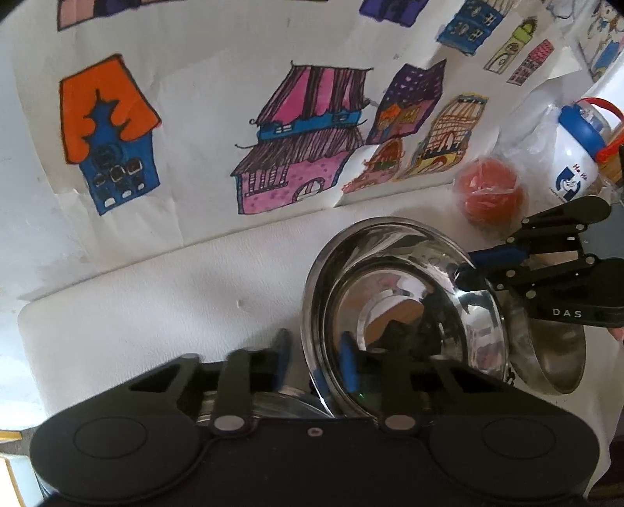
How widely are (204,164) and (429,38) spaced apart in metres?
0.134

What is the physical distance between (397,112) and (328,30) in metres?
0.081

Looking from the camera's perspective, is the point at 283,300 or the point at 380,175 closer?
the point at 283,300

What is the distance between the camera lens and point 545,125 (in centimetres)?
24.1

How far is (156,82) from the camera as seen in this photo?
7.9cm

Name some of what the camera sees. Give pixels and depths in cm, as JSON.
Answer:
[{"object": "large shiny steel bowl", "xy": [405, 307], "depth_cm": 20.3}, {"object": "white counter", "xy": [155, 304], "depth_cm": 15.5}]

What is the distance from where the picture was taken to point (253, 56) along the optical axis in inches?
3.51

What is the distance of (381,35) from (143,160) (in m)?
0.122

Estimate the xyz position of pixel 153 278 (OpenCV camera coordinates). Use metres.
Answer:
(-0.100, 0.006, 0.161)

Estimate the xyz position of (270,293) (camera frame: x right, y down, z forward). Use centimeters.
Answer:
(-2.8, 1.6, 18.2)

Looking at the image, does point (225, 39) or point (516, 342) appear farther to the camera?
point (516, 342)

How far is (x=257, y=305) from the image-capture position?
0.176m

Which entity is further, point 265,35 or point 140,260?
point 140,260

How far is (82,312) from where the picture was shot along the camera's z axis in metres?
0.136

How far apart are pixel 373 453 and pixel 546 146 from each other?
1.242ft

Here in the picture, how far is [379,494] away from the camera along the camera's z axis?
40mm

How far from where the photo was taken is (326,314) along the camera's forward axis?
6.61 inches

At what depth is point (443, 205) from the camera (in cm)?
27.1
